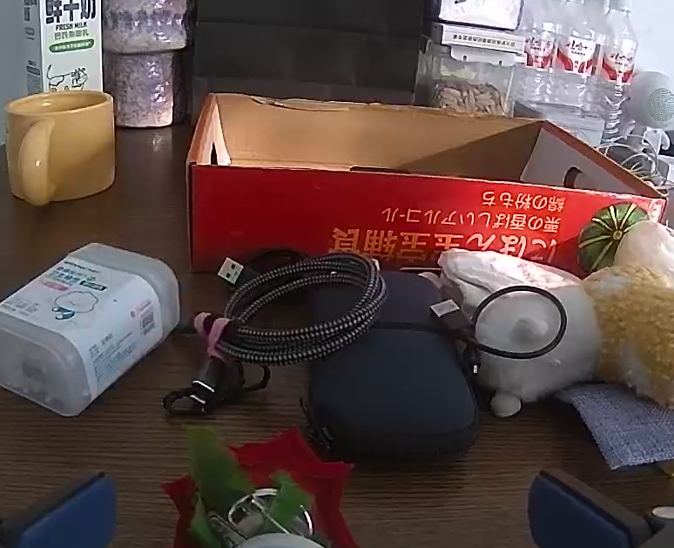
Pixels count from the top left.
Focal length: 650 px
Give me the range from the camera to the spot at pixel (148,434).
~26.6 cm

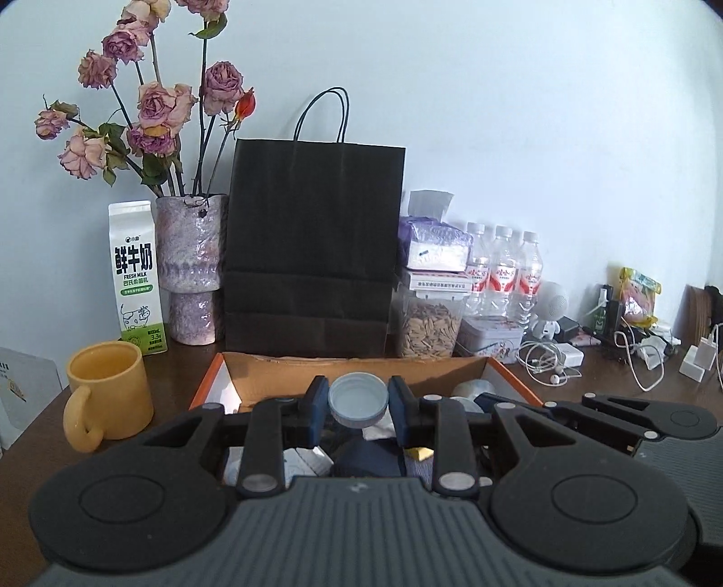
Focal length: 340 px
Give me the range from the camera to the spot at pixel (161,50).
~42.5 cm

